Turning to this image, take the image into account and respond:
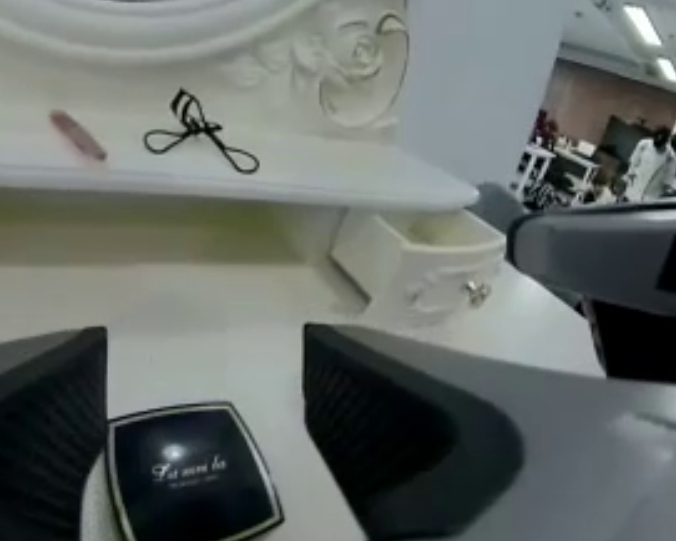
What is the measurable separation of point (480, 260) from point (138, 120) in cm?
29.7

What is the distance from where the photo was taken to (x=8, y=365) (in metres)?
0.066

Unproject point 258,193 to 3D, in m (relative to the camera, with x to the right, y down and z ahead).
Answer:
(-0.051, -0.050, 0.242)

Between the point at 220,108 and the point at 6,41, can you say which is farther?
the point at 220,108

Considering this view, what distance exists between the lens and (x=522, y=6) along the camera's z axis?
534 millimetres

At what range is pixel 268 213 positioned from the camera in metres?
0.366

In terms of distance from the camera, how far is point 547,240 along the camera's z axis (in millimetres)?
141

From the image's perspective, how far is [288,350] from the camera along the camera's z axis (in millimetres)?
259

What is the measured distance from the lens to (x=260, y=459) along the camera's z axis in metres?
0.174

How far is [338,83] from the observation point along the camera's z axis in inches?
13.85

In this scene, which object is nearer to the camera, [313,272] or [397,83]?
[313,272]

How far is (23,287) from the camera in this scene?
0.630ft

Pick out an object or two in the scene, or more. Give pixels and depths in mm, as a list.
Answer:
- black square compact (190, 482): 151 mm

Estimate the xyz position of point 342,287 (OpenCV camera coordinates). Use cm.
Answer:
(0.4, 1.5, 33.6)

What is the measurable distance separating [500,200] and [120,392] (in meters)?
0.736

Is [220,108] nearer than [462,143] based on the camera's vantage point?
Yes

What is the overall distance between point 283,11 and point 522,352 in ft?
1.202

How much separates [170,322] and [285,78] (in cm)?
24.3
